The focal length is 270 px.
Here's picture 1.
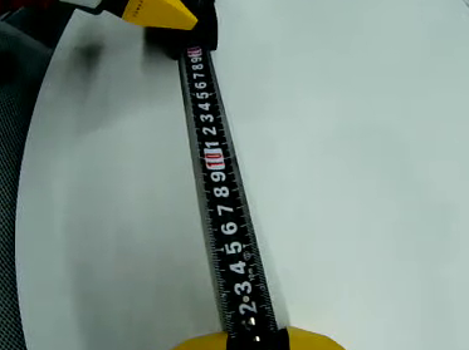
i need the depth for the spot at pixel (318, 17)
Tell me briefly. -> Roughly 20.5 centimetres from the viewpoint.
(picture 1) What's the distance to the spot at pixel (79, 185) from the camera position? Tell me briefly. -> That's 15.9 centimetres.
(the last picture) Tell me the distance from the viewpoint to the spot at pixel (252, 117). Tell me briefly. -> About 16.4 centimetres.
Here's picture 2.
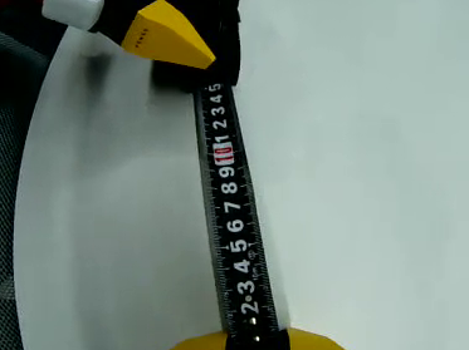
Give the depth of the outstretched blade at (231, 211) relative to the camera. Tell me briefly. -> It's roughly 12.1 centimetres from the lens.
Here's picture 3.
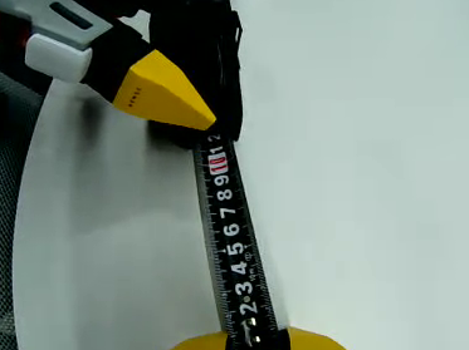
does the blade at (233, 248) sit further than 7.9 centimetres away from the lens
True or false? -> True
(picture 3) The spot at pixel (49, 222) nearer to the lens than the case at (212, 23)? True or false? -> False
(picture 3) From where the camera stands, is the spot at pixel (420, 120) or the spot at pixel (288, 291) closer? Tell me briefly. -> The nearer one is the spot at pixel (288, 291).
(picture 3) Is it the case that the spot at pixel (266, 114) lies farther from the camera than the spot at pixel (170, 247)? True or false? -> True
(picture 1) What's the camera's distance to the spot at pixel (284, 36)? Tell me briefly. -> Looks like 19.5 centimetres.
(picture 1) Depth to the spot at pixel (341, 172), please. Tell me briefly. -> About 14.4 centimetres.
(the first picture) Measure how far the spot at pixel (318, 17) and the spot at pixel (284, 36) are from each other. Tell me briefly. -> Straight line: 4.7 centimetres.
